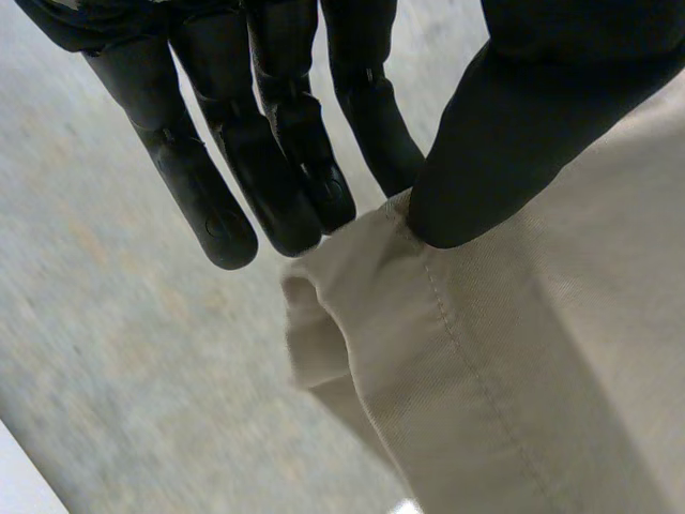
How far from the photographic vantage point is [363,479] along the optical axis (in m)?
0.624

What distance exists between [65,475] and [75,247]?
12.47 inches

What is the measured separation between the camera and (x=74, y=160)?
2.026 feet

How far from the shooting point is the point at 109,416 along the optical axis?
0.588 metres

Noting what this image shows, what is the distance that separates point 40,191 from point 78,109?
0.134 m

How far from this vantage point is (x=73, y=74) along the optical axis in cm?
63.0

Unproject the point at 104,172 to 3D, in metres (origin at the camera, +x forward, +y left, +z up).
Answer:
(0.621, 0.356, 0.131)

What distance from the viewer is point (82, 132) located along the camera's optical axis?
0.623 m

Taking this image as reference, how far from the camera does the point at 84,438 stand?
581mm

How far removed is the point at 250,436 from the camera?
61.0cm

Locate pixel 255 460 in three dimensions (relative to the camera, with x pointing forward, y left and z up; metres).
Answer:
(0.607, 0.128, -0.291)

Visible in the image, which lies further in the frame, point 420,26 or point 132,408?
point 420,26

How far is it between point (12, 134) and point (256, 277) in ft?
1.354

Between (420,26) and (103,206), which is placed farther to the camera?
(420,26)

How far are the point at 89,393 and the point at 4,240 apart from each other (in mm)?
250

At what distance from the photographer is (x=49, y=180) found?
610 millimetres

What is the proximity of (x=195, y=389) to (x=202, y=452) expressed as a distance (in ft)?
0.296

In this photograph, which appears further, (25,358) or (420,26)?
(420,26)

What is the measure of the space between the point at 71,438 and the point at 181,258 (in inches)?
11.39

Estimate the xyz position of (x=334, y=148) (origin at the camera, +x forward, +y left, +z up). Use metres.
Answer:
(0.675, 0.015, 0.180)

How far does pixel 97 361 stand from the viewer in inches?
23.35
